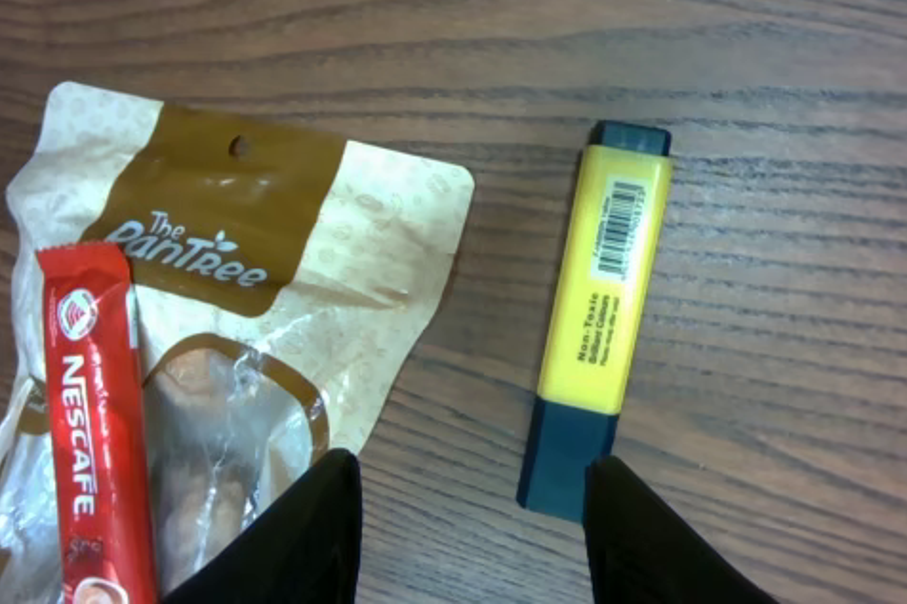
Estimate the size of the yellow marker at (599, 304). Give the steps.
True size ~ 11.3 cm
Opposite edges: (559, 515), (634, 126)
Size in pixels = sqrt((634 - 559)**2 + (515 - 126)**2) = 396 px
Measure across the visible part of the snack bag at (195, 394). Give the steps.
True size ~ 14.1 cm
Opposite edges: (158, 568), (255, 121)
Size in pixels = sqrt((255 - 158)**2 + (568 - 121)**2) = 457 px
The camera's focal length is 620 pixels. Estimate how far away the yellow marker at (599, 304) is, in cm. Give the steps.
Depth = focal length * true size / size in pixels = 620 * 11.3 / 396 = 17.7 cm
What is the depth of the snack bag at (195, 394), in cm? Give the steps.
Depth = focal length * true size / size in pixels = 620 * 14.1 / 457 = 19.1 cm
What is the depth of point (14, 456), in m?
0.201
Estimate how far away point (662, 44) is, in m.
0.185
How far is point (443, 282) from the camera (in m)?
0.187
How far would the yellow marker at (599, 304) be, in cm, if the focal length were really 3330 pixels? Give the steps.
Depth = focal length * true size / size in pixels = 3330 * 11.3 / 396 = 95.0 cm
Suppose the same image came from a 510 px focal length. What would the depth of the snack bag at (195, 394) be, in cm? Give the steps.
Depth = focal length * true size / size in pixels = 510 * 14.1 / 457 = 15.7 cm
